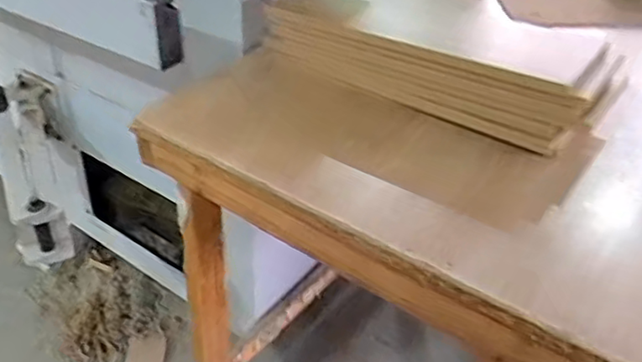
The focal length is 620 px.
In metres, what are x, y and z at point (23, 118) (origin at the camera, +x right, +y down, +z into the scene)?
(-0.601, -0.124, 1.161)

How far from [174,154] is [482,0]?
644mm

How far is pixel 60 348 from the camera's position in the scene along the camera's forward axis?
4.408 ft

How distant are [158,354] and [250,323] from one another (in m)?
0.261

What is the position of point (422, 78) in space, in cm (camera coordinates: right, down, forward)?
(10.9, -11.5, 70.0)

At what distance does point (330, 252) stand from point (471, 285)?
0.445 feet

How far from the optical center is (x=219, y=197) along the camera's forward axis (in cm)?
68.0

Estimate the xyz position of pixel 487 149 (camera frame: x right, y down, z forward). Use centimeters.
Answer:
(17.1, -3.6, 68.8)

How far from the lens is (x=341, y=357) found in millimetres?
1371

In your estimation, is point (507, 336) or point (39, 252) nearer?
point (507, 336)

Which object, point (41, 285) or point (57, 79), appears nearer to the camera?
point (57, 79)

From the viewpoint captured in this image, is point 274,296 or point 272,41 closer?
point 272,41

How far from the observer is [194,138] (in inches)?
26.12

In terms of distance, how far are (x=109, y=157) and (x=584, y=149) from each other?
0.911 meters

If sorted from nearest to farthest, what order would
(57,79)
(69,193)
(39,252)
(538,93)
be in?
(538,93)
(39,252)
(57,79)
(69,193)

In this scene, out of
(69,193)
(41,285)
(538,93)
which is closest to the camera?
(538,93)

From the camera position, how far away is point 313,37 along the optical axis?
76.3 cm

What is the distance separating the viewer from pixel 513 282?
522 mm

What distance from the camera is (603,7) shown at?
107.7 cm

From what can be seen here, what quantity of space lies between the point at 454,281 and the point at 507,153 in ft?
0.693

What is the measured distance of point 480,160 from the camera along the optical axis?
2.285ft

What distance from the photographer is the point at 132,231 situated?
4.802 ft

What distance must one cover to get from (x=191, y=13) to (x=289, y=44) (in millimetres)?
174
